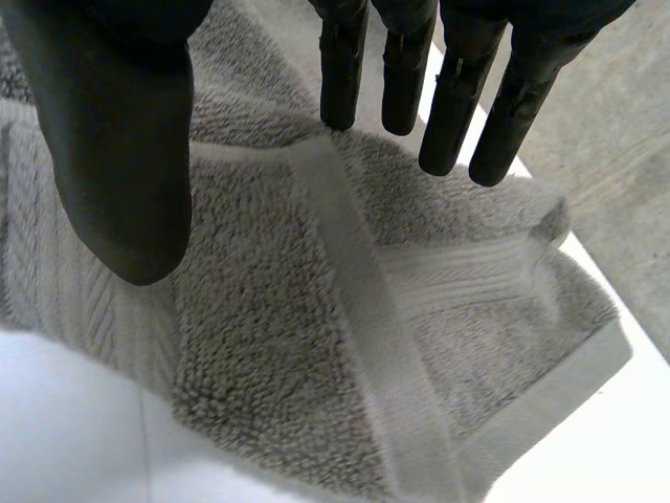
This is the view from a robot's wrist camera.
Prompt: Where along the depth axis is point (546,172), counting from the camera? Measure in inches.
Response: 22.5

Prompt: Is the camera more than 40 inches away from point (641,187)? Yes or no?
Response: No

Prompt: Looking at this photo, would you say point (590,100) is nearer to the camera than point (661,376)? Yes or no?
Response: No

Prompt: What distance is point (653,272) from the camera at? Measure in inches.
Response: 18.4

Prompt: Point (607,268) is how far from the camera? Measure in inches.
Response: 19.8

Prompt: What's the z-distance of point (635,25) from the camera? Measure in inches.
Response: 19.9

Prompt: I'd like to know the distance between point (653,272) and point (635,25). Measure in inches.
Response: 12.0

